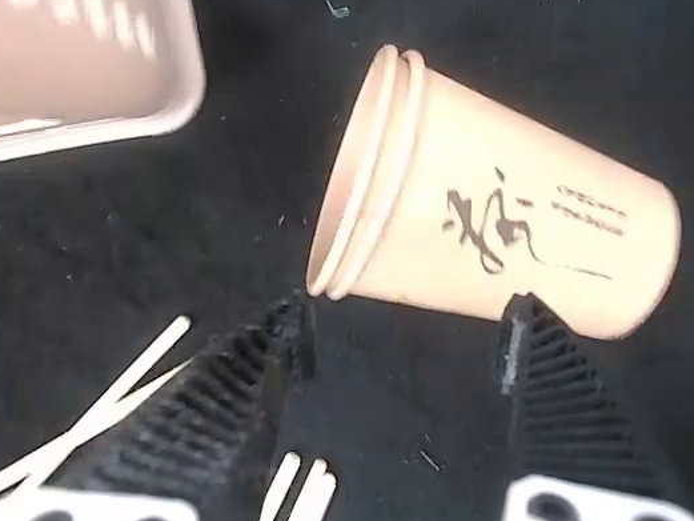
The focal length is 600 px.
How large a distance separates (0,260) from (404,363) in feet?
0.500

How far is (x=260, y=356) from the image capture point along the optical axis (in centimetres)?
11.2

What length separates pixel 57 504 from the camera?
0.258 feet

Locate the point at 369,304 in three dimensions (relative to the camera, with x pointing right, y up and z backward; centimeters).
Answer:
(0.8, -1.6, -22.1)

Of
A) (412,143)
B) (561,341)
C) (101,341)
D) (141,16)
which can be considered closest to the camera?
(561,341)

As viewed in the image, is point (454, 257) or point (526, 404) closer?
point (526, 404)

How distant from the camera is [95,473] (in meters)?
0.085

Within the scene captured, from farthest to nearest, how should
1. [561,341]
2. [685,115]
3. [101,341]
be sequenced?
[101,341]
[685,115]
[561,341]

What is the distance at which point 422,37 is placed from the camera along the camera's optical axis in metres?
0.201

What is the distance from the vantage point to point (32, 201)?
0.720ft

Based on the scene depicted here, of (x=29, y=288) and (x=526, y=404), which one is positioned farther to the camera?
(x=29, y=288)

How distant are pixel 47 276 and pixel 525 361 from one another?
18.4 cm

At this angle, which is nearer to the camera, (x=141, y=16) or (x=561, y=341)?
(x=561, y=341)

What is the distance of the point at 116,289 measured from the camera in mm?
225

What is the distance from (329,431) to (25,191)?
0.141 meters

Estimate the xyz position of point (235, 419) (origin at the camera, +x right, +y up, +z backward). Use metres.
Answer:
(-0.018, -0.025, -0.097)

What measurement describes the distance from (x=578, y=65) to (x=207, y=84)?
4.98 inches

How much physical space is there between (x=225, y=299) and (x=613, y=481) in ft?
0.537

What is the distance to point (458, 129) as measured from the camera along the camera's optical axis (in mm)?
146

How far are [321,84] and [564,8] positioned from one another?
0.084 metres

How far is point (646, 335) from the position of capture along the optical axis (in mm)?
217

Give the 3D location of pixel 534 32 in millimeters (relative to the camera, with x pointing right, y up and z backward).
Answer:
(63, 76, -198)

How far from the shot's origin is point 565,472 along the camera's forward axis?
0.275 ft
